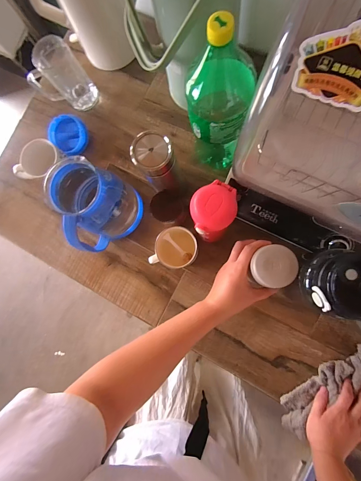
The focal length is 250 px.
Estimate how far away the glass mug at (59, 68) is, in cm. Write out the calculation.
Endpoints: (37, 41), (85, 111)
Real size ~ 20.5 cm
Apparent size = sqrt((85 - 37)**2 + (111 - 41)**2) = 85 px
Distance from the camera = focal length * real size / apparent size = 250 * 20.5 / 85 = 60.3 cm
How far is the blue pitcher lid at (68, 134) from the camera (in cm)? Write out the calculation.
Endpoints: (47, 134), (89, 135)
Real size ~ 10.6 cm
Apparent size = sqrt((89 - 47)**2 + (135 - 134)**2) = 42 px
Distance from the camera = focal length * real size / apparent size = 250 * 10.6 / 42 = 63.1 cm
